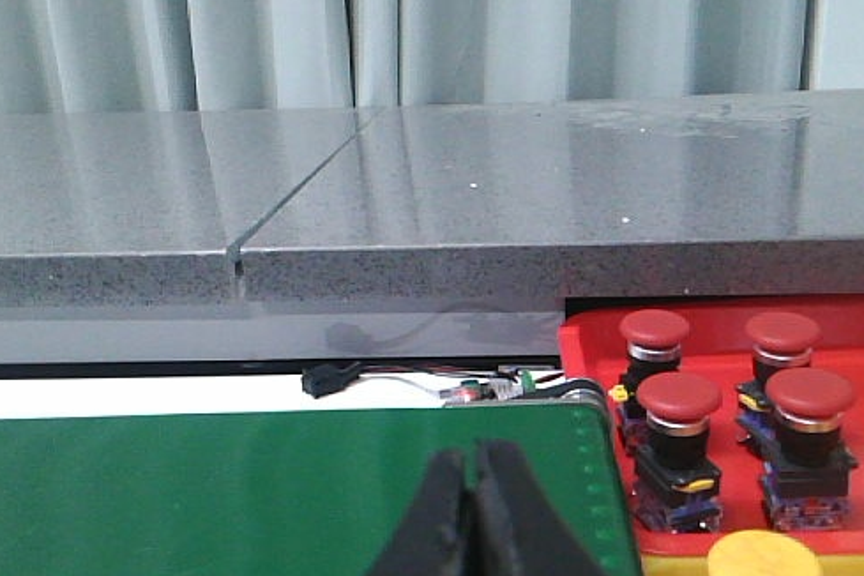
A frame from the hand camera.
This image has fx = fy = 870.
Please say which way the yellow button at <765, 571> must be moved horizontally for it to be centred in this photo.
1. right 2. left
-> 2
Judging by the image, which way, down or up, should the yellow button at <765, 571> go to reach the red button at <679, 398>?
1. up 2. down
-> 1
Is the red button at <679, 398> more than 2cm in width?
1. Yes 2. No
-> 1
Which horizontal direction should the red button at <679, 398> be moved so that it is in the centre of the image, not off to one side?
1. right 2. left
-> 2
